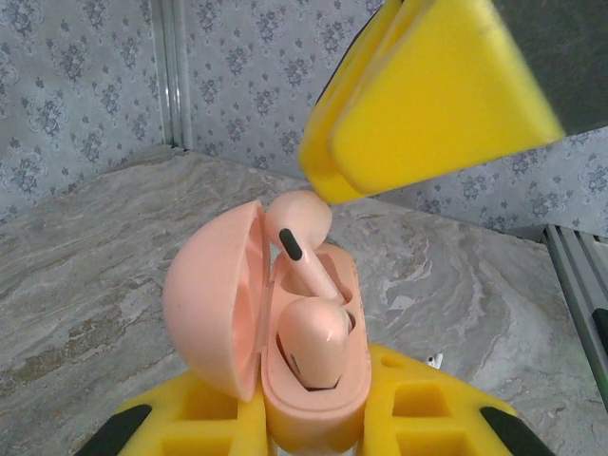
how far away is the point at (x=63, y=76) from the camera in this shot
Tell me briefly.
That's 51.1 cm.
Which is farther away in this picture, the pink case @ (x=224, y=303) or the point at (x=83, y=377)? Tell me briefly.
Probably the point at (x=83, y=377).
Depth of the point at (x=79, y=338) from the viewer? Tell me briefly.
It's roughly 34.7 cm from the lens.
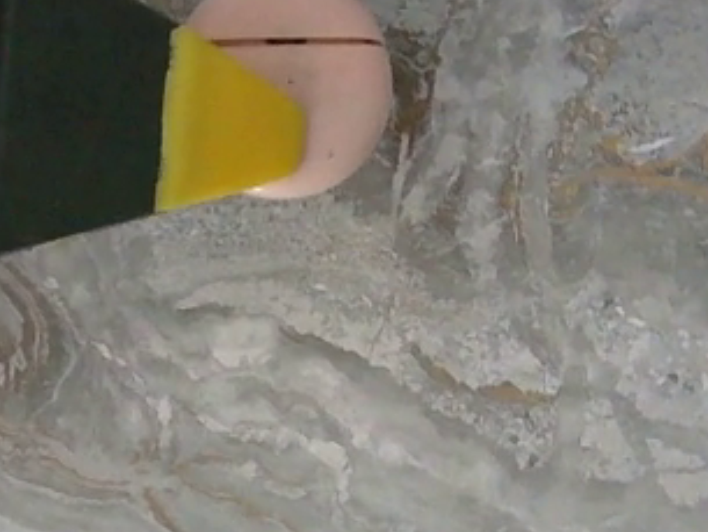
how far away is the pink round case @ (x=328, y=98) from the camera in this shot
Tell me briefly.
That's 21.2 cm.
Which is farther away in this picture, the point at (x=535, y=342) or the point at (x=40, y=405)? Tell me briefly.
Probably the point at (x=40, y=405).
Depth of the point at (x=54, y=437) from the viewer? Tell me briefly.
It's roughly 30.4 cm from the lens.
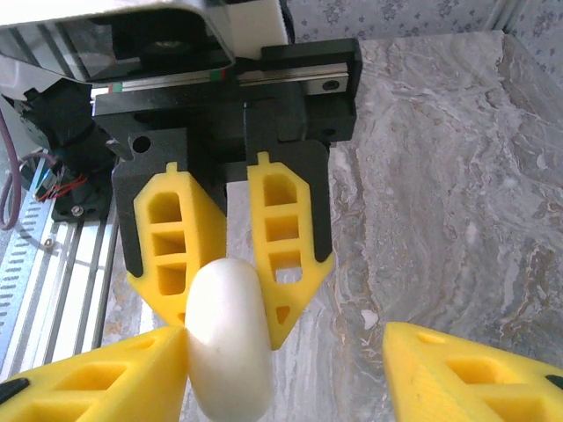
how far away is the point at (x=500, y=225) from the camera in this shot
Tell me briefly.
That's 43.7 cm.
Which is farther away in this picture, the point at (x=534, y=47) or the case @ (x=226, y=344)? Tell me briefly.
Probably the point at (x=534, y=47).
Depth of the point at (x=421, y=249) from the viewer? Tell me briefly.
It's roughly 42.1 cm from the lens.
